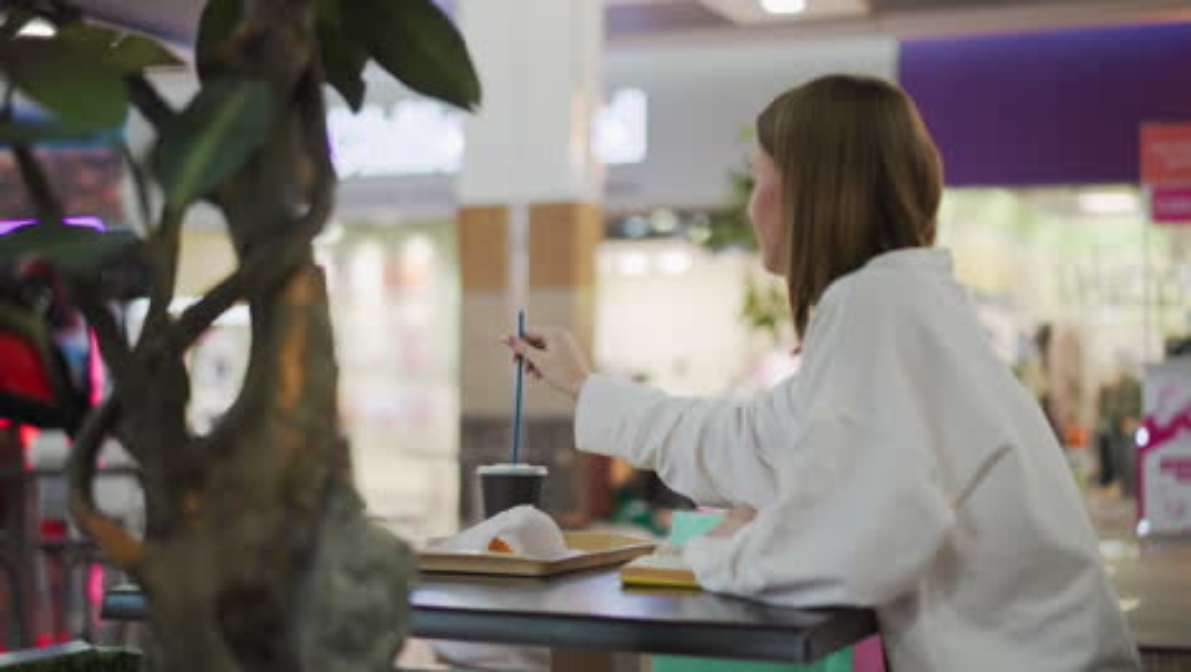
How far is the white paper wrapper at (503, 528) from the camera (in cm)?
181.2
